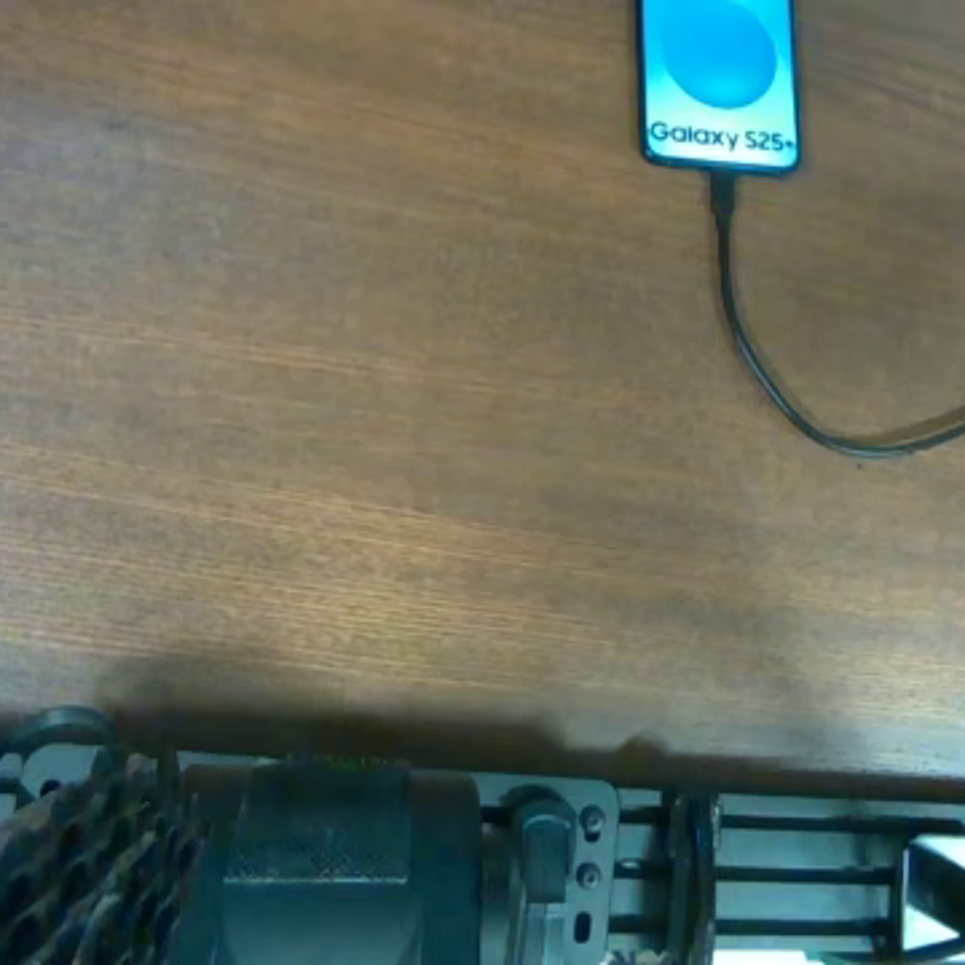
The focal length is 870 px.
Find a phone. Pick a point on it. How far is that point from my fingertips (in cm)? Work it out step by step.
Where the fingertips would meet: at (601, 792), depth ≈ 9.5 cm
Phone: at (719, 52), depth ≈ 39.7 cm
Ahead = object depth - fingertip depth = 39.7 - 9.5 = 30.2 cm
Right of the fingertips ≈ 5.1 cm
Down from the fingertips ≈ -23.2 cm
Distance = sqrt(ahead^2 + right^2 + down^2) = sqrt(30.2^2 + 5.1^2 + (-23.2)^2) = 38.4 cm
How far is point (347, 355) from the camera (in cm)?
34.7
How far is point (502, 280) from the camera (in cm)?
36.7
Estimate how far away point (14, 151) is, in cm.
32.5
